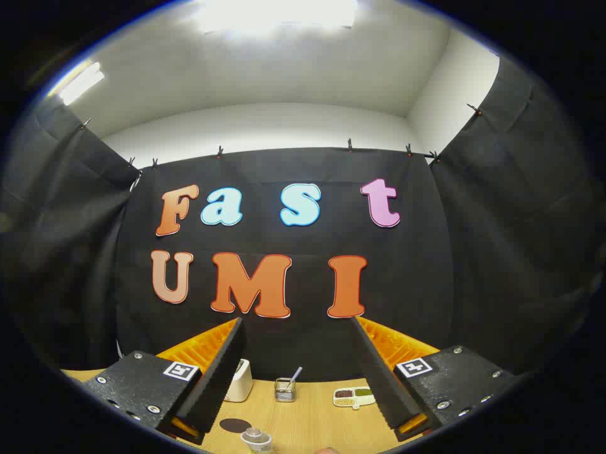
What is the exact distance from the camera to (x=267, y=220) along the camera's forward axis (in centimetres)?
83.1

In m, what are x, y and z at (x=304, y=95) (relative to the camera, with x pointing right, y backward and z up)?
(0.030, -1.733, 1.571)

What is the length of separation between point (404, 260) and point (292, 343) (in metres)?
0.566

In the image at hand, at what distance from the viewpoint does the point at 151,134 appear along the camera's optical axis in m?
1.702

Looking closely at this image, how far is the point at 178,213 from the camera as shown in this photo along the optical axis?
2.948 ft

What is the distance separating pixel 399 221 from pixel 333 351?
655 millimetres

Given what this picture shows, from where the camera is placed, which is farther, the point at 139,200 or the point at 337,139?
the point at 337,139

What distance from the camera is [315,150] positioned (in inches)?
39.33

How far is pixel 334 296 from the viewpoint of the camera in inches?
27.77

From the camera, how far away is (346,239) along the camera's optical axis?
787 mm

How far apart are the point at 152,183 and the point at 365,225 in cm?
126.4

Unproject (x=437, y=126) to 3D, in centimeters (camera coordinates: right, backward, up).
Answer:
(126.5, -141.1, 110.1)

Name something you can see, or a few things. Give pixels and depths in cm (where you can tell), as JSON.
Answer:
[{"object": "dish", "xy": [355, 396]}, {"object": "canister", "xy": [238, 381], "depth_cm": 43.0}, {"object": "glass cup", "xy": [284, 390]}, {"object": "bottle", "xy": [257, 439]}, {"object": "wooden table", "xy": [323, 422]}, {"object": "dark round coaster", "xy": [235, 424]}]

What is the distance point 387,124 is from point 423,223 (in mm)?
1590

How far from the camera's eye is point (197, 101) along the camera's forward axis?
5.441ft

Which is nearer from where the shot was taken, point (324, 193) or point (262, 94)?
point (324, 193)

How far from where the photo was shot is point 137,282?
0.762m
